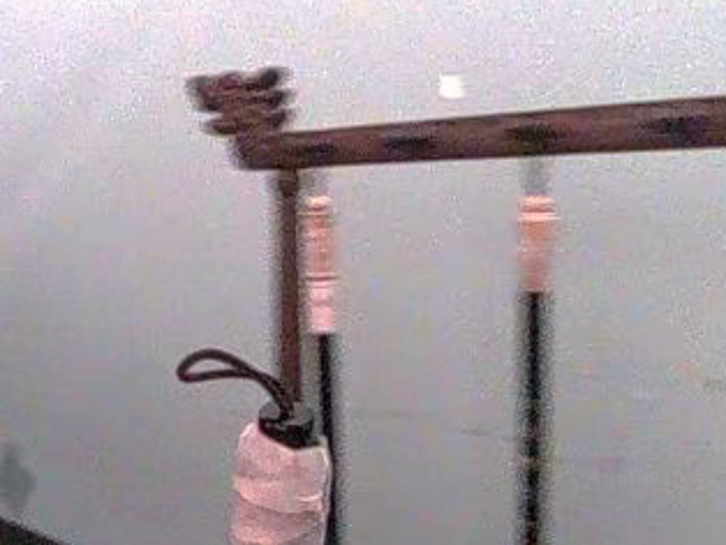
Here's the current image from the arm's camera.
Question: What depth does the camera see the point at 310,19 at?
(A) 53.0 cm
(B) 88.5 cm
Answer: A

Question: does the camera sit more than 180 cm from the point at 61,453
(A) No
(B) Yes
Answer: A

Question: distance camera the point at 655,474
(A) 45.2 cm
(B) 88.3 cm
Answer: A

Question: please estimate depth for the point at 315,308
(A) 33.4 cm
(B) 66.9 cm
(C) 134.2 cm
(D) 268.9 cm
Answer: A

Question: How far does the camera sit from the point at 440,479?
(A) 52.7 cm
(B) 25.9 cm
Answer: A

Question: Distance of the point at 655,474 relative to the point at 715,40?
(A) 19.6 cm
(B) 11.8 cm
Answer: A

